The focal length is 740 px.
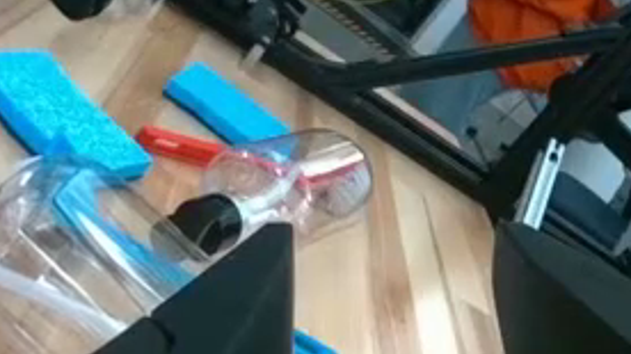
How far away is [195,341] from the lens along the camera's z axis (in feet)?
0.231

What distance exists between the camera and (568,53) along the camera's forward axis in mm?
746

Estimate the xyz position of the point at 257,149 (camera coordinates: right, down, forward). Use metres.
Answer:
(-0.035, -0.017, 0.445)

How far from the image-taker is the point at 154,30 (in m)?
0.638

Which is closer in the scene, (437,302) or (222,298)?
(222,298)

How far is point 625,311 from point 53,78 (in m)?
0.423

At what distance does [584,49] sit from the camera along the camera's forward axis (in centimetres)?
74.5

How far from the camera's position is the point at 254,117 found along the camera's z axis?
588 millimetres

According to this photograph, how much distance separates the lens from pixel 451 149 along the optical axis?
0.845 metres

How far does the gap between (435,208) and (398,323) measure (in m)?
0.233

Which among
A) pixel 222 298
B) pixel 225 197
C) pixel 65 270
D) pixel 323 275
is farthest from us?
pixel 323 275

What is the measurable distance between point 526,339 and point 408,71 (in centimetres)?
68.1

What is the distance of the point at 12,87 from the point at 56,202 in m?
0.147

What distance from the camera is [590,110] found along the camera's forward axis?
2.538 ft

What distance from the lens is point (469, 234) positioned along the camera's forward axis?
0.726 meters

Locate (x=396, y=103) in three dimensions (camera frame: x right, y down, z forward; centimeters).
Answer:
(9.5, -8.6, 85.8)

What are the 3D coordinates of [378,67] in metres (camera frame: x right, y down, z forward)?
(0.066, -0.114, 0.763)

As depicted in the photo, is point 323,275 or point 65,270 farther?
point 323,275

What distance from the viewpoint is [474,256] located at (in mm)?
690

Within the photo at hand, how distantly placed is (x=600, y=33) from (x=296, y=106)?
1.049 ft

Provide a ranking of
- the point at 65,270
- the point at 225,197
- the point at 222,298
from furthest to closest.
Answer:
the point at 225,197 > the point at 65,270 > the point at 222,298

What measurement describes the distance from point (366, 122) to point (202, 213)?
1.429 ft
